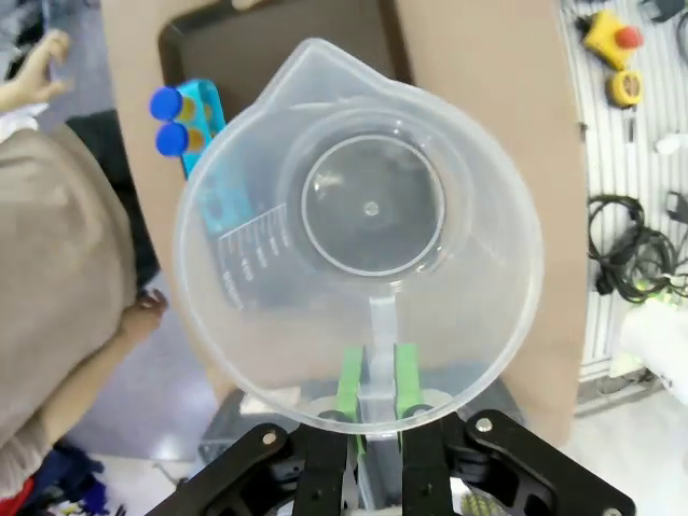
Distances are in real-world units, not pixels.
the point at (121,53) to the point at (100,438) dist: 251.1 cm
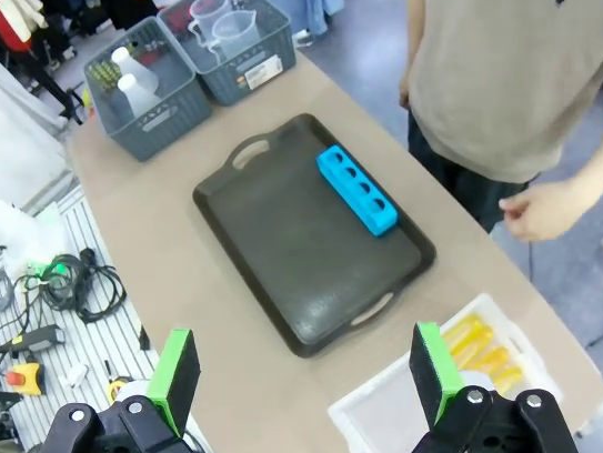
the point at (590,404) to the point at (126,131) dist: 99.2 cm
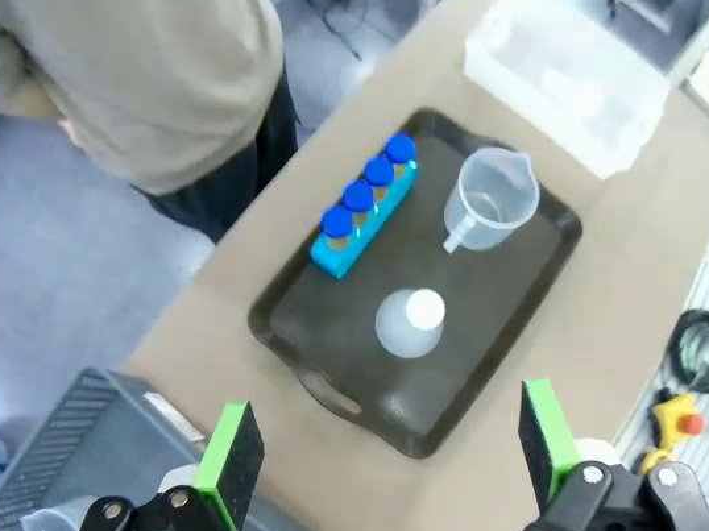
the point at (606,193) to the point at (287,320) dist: 50.0 cm
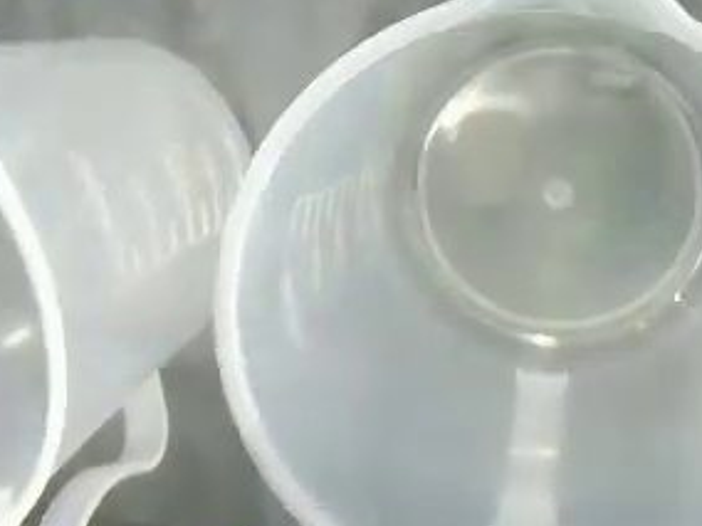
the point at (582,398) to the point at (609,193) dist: 5.4 cm
